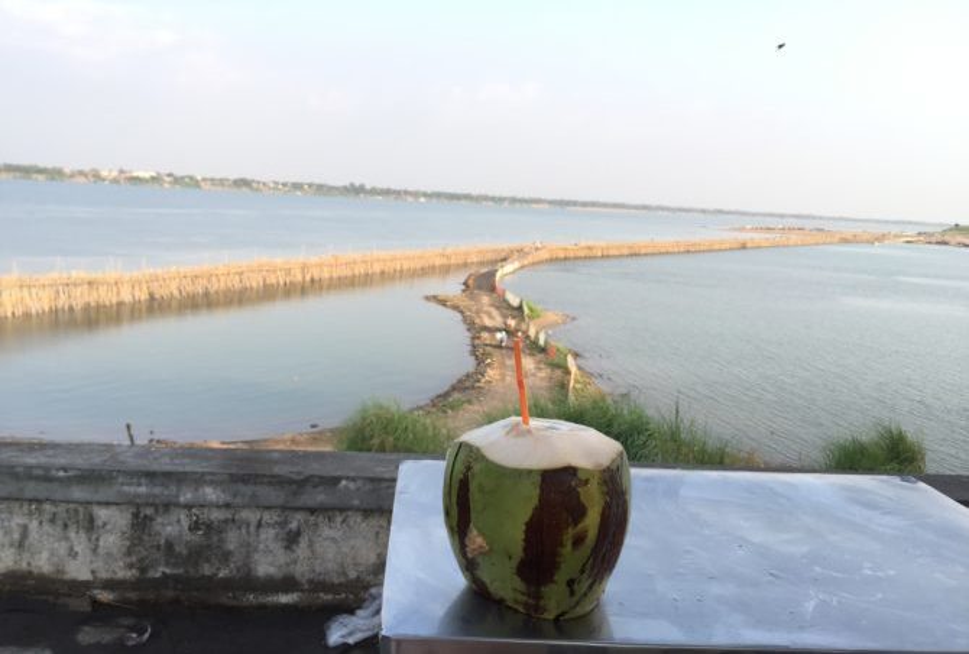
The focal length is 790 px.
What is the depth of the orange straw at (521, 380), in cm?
142.5
